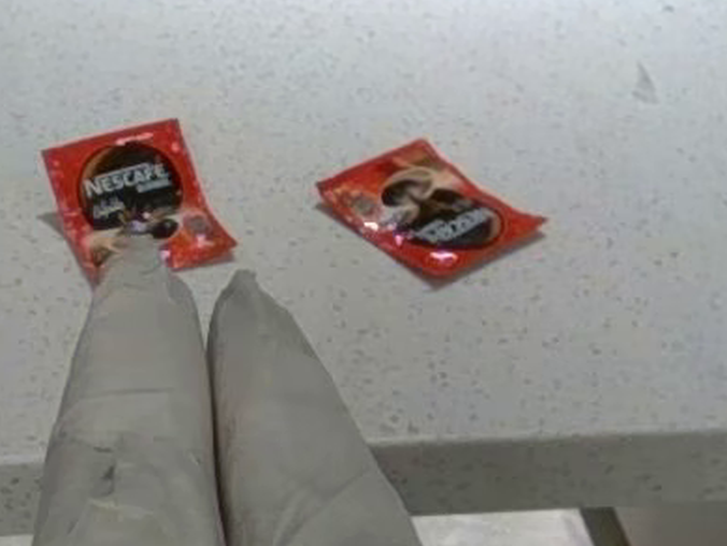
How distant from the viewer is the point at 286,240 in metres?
0.516

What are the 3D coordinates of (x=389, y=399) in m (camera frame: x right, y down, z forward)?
(0.008, 0.046, 0.444)

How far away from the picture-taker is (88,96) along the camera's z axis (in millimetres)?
601

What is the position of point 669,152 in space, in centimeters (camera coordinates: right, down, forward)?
(13.4, -5.3, 59.7)

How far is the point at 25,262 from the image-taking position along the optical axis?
489 mm

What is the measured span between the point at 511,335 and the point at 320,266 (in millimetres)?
81

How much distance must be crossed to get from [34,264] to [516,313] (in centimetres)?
19.4

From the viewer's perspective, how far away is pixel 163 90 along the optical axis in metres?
0.609

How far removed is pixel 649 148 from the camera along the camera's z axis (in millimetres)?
598

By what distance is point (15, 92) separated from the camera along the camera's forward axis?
1.956 feet

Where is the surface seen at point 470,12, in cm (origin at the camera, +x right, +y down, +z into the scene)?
(5.3, -13.9, 69.6)

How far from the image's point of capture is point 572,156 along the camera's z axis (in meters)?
0.587

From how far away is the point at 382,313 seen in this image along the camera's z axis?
484 millimetres

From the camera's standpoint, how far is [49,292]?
0.474 m
